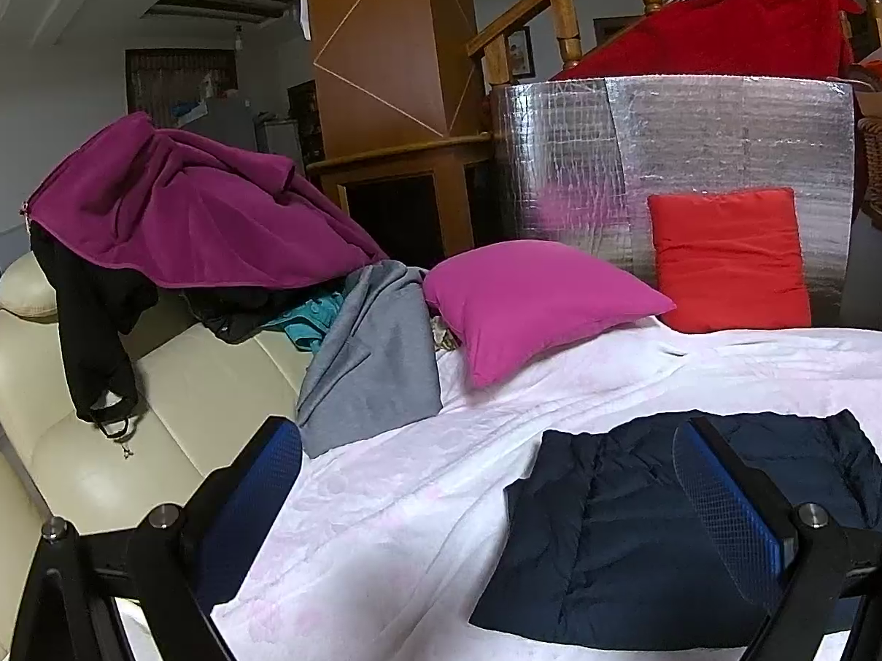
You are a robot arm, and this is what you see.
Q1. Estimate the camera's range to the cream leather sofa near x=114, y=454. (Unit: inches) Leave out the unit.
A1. 16.9

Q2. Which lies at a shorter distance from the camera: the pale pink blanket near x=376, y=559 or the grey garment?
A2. pale pink blanket

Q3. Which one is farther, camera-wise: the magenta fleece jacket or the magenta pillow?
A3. magenta pillow

